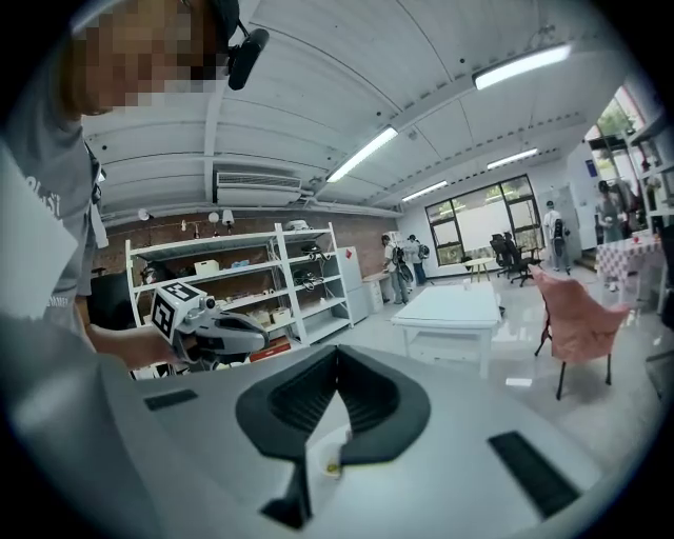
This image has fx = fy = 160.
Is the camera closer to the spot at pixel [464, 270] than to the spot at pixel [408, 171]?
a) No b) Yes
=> a)
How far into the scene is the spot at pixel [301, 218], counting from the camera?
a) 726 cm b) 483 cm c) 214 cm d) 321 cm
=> d)
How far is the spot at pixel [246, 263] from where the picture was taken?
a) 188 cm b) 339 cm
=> a)
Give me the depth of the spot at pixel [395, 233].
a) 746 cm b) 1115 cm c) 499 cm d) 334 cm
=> c)
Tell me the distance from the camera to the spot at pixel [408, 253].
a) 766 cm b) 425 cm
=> b)
